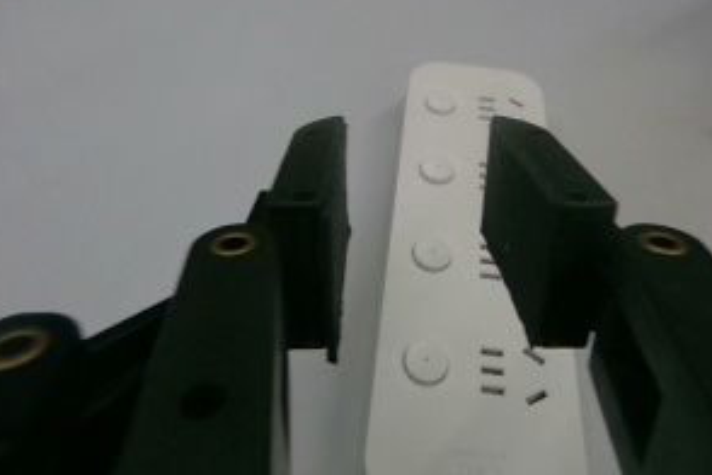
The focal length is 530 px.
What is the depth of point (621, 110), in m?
0.306
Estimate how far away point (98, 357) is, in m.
0.067
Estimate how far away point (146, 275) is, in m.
0.226
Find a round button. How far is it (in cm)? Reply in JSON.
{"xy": [427, 359], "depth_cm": 17.6}
